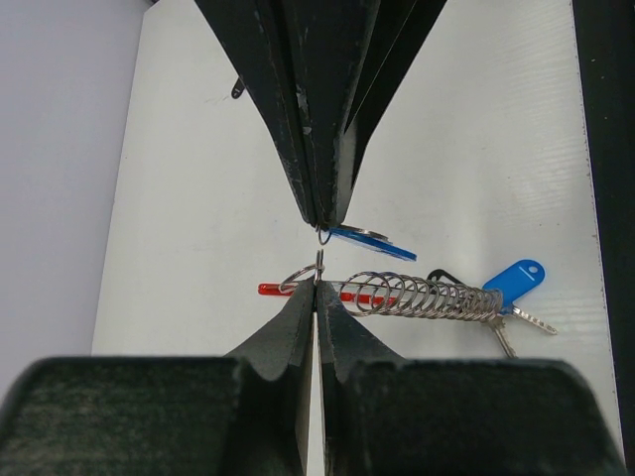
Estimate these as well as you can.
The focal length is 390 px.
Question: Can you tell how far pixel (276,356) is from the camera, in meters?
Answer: Somewhere near 0.078 m.

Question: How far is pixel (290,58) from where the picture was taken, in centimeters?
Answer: 8.6 cm from the camera.

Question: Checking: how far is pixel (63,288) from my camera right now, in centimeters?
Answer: Pixel (63,288) sits about 61.5 cm away.

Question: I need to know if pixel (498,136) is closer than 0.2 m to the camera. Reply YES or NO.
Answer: NO.

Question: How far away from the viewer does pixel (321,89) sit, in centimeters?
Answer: Close to 8.9 cm.

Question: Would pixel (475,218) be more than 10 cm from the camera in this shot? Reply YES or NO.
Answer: YES.

